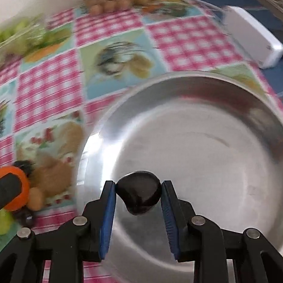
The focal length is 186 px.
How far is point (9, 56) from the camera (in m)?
0.296
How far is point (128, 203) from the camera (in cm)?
11.4
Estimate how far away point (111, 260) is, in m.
0.138
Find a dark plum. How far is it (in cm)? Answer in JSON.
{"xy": [139, 192], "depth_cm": 11.3}
